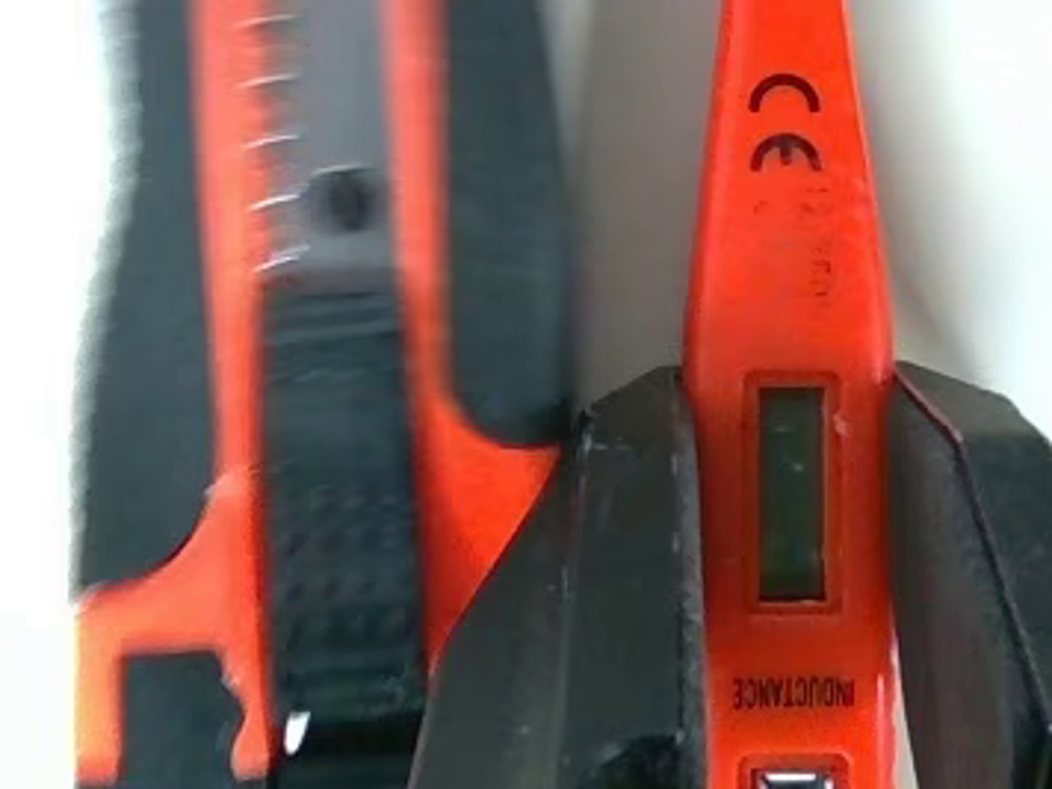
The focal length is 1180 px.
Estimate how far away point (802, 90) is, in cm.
9.2
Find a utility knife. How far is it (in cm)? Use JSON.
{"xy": [308, 229], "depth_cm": 8.8}
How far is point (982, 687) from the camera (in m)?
0.07
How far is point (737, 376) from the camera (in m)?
0.09
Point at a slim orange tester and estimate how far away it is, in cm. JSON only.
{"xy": [784, 196], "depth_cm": 9.1}
